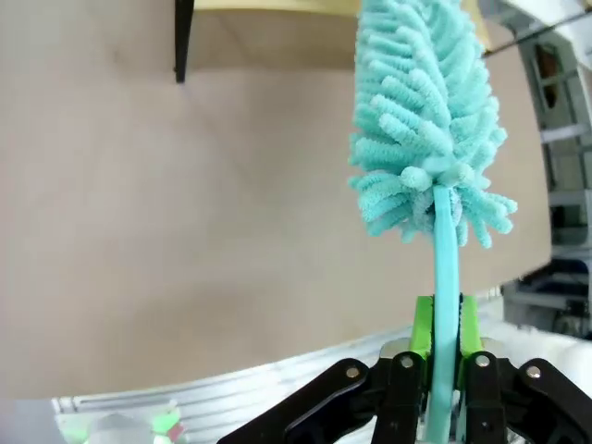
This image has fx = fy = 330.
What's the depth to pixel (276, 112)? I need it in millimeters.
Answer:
Looks like 459 millimeters.
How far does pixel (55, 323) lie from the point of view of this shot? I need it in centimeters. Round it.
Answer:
Estimated at 29 centimeters.
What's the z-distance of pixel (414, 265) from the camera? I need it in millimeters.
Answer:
Pixel (414, 265) sits about 588 millimeters away.
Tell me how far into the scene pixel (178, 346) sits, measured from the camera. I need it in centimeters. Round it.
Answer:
Close to 37 centimeters.
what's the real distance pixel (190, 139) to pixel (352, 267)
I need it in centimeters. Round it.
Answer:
Estimated: 31 centimeters.
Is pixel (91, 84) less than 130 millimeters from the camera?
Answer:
no
